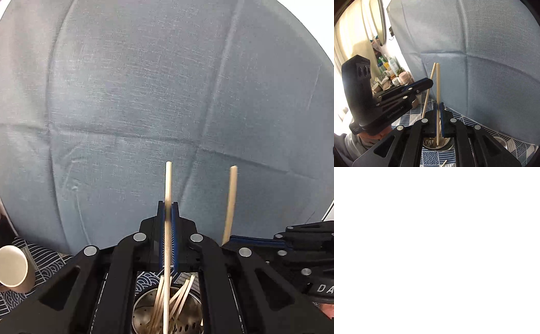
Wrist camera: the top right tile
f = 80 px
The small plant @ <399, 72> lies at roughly 53.6 centimetres from the camera.
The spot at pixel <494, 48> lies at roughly 10.4 centimetres from the camera.
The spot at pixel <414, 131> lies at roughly 6.1 centimetres from the camera.
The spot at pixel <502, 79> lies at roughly 12.6 centimetres from the camera.
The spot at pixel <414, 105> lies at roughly 45.3 centimetres from the camera.
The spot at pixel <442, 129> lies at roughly 7.2 centimetres from the camera.
